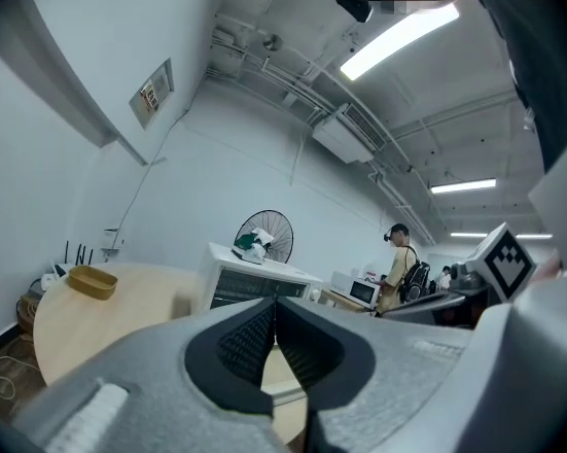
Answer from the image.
Question: Looking at this photo, what's the depth of the point at [309, 165]? Answer in a sentence.
Answer: I'd estimate 2.46 metres.

Question: Checking: how far is the point at [344, 272] from my camera right now? Answer in a sentence.
Answer: I'd say 2.85 metres.

Question: At what distance from the camera does the point at [216, 283] appear? Tell me briefly.
Answer: About 0.39 metres from the camera.

